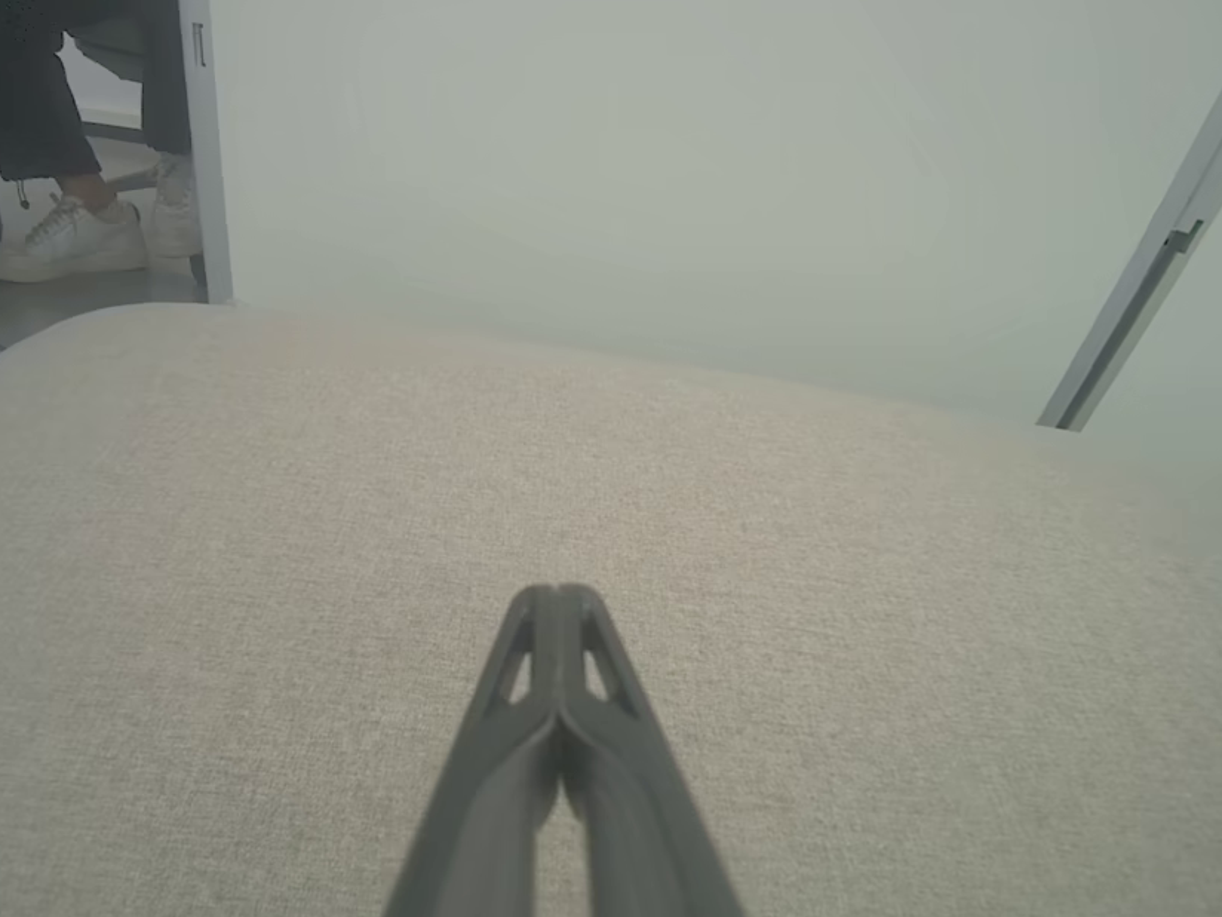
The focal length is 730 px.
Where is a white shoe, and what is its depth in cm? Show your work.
Position in the image: (79, 241)
Endpoints: (57, 200), (67, 275)
Size in pixels = sqrt((67 - 57)**2 + (275 - 200)**2) = 76 px
Real size ~ 14.7 cm
Distance = focal length * real size / size in pixels = 730 * 14.7 / 76 = 141.2 cm
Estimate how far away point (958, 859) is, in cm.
23.0
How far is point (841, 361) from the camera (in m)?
0.846
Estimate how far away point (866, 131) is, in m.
0.704
